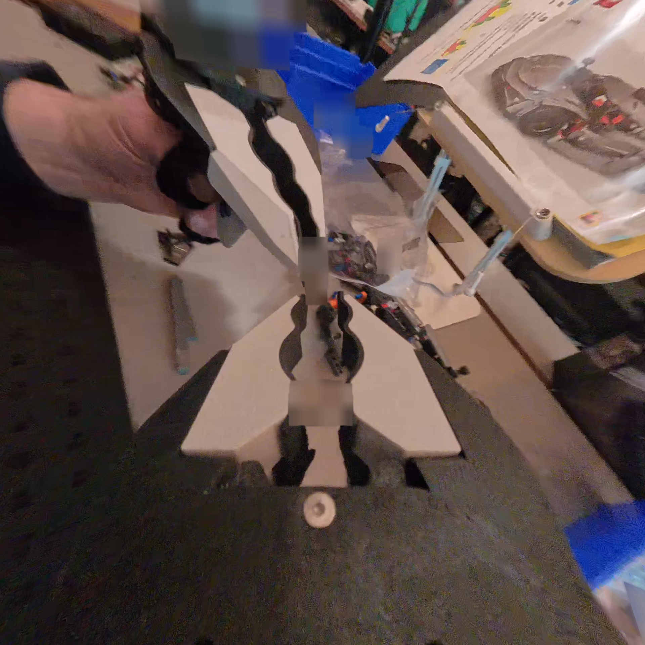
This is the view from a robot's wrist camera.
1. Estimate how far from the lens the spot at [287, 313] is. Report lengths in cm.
11.3
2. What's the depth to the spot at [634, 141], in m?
0.240
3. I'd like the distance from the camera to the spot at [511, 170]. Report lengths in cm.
27.3
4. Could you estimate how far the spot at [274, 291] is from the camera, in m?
0.311
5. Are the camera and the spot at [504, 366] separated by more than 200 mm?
yes
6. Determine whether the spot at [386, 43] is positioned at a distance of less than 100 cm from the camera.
no
